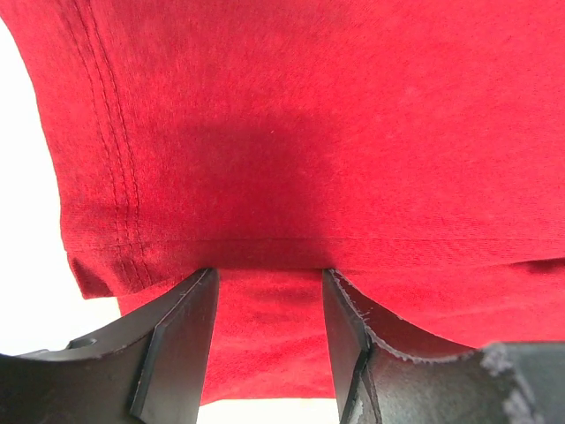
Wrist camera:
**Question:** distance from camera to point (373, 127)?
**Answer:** Point (373, 127) sits about 113 millimetres away.

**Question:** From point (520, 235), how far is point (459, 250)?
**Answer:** I get 24 millimetres.

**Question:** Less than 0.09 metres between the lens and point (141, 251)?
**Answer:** no

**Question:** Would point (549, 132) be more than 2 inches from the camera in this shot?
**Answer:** yes

